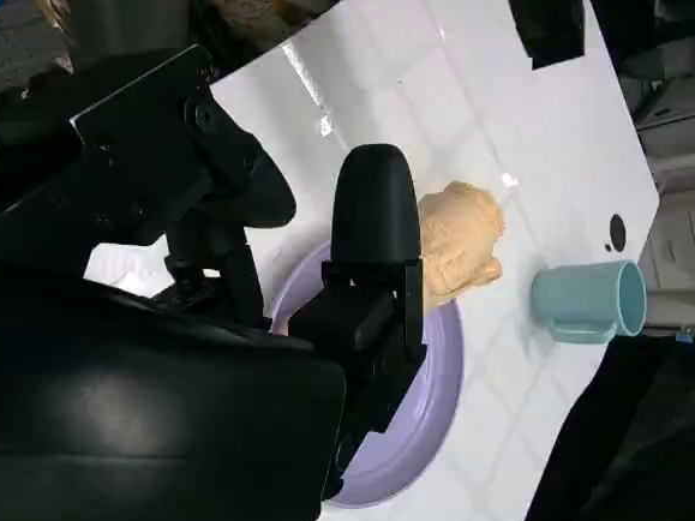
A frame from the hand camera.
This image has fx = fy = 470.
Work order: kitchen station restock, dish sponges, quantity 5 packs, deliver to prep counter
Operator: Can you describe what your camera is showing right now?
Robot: A black gripper is over a white table with a purple plate, a tan food-like item at the plate's edge and a light blue mug.
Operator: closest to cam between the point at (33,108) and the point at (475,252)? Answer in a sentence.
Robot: For the point at (33,108) versus the point at (475,252), closer to the camera is the point at (33,108).
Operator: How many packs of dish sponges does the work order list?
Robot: 5 packs
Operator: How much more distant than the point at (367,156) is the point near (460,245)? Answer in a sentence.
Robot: The front-to-back separation from the point at (367,156) back to the point near (460,245) is 267 mm.
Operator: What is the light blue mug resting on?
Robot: the white table
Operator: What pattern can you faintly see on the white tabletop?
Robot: a grid of lines
